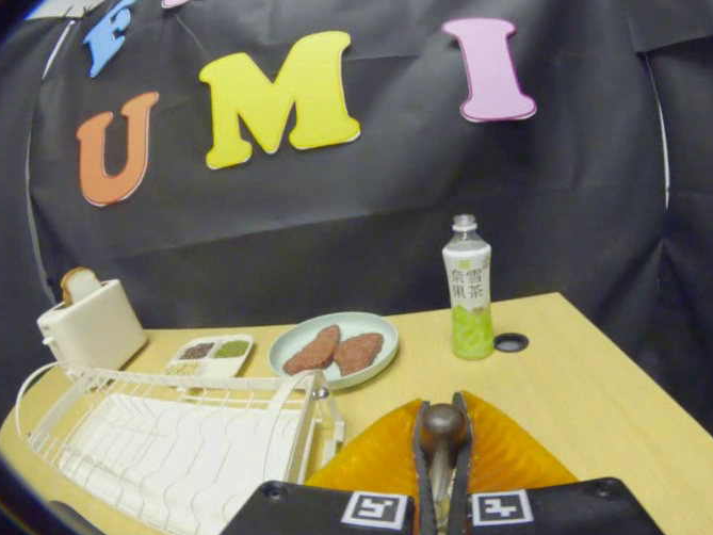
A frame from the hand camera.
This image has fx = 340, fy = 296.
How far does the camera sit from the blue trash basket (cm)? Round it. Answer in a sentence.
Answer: I can't find the blue trash basket in this picture.
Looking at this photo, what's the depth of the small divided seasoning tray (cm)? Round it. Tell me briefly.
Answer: Looks like 56 cm.
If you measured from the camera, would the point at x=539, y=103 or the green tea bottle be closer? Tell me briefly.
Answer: The green tea bottle, it seems.
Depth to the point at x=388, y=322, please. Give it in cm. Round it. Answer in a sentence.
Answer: I'd estimate 54 cm.
